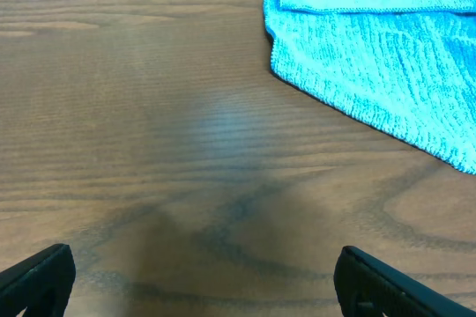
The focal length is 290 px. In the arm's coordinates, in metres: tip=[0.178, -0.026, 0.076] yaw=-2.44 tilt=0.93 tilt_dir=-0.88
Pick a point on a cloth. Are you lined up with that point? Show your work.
Cloth: at (389, 64)
Spot straight below the gripper: (199, 280)
Error right in the image: about 0.169 m
Error up in the image: about 0.178 m
Image right, in the arm's axes = (cos(yaw), sin(yaw)) = (cos(-2.44), sin(-2.44)) = (-0.764, -0.645)
Image up, in the arm's axes = (-sin(yaw), cos(yaw)) = (0.645, -0.764)
Move = error right * image right + error up * image up = 0.169 * (-0.764, -0.645) + 0.178 * (0.645, -0.764) = (-0.014, -0.245) m
Goal = tip + move = (0.178, -0.026) + (-0.014, -0.245) = (0.164, -0.271) m
Length of the move = sqrt((-0.014)^2 + (-0.245)^2) = 0.245 m
Lined up (within 0.02 m)? 0.245 >= 0.02, so no
